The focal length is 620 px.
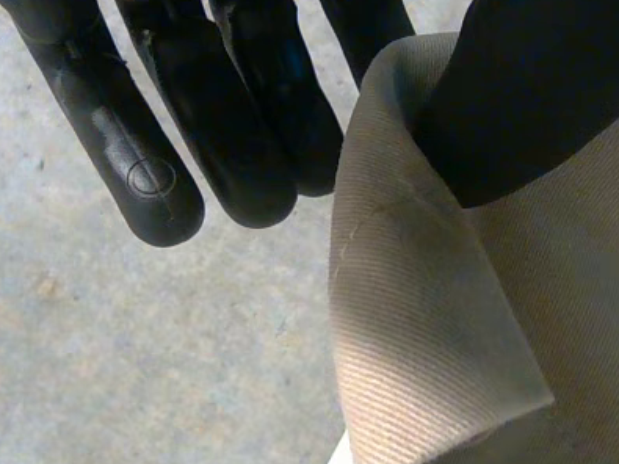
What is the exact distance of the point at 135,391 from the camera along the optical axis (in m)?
0.737

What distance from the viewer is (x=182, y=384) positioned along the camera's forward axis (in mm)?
751

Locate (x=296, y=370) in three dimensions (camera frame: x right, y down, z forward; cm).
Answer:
(-1.6, 17.8, 78.9)

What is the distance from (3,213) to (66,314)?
0.135 m

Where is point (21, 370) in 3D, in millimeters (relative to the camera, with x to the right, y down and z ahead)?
(-328, 158, 705)

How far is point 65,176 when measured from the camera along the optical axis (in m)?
0.727

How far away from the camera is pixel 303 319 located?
0.794 m

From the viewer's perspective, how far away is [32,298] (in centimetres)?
71.2

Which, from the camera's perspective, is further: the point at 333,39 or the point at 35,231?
the point at 333,39

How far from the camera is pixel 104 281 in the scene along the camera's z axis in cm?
73.3

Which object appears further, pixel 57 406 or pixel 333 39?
pixel 333 39

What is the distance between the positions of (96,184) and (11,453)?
1.053 feet

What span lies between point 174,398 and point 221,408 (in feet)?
0.193

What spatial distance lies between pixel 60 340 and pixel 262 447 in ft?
0.908

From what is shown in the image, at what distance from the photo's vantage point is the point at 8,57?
2.353 ft

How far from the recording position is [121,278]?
73.8 centimetres

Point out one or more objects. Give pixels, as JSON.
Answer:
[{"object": "trousers", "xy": [607, 369]}]
